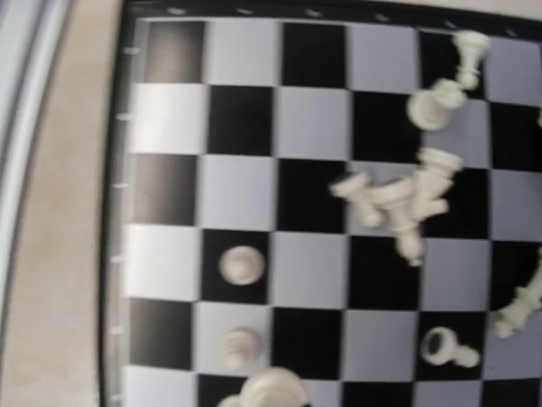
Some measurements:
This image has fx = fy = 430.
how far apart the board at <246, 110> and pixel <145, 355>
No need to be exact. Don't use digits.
Twelve centimetres.
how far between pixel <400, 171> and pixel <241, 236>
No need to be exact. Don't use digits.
Seven centimetres.
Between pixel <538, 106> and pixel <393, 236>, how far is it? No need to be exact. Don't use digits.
Ten centimetres.
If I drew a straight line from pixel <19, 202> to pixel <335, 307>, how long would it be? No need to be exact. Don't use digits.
Sixteen centimetres.
